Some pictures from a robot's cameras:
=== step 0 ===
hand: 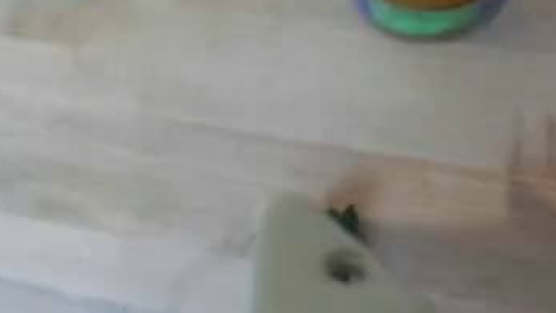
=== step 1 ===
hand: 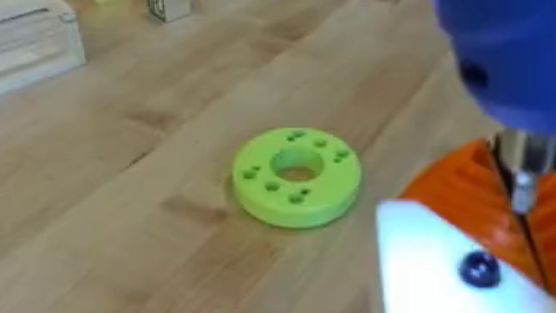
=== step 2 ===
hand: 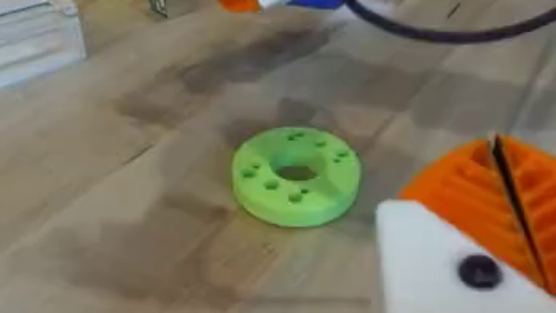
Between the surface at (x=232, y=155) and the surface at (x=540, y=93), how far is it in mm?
298 mm
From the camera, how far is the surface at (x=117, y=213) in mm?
395 mm
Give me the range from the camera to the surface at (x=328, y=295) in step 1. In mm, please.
345 mm
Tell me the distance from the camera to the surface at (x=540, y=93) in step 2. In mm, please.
519 mm
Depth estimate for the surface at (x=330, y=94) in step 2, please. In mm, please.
507 mm
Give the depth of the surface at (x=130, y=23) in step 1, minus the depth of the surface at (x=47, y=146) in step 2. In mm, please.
157 mm
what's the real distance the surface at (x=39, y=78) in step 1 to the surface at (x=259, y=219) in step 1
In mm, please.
251 mm
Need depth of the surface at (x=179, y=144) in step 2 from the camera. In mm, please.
450 mm
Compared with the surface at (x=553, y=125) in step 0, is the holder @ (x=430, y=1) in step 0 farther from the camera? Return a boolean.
false
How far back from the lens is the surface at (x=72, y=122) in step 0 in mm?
502 mm
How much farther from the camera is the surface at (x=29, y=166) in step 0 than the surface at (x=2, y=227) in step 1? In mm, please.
112 mm
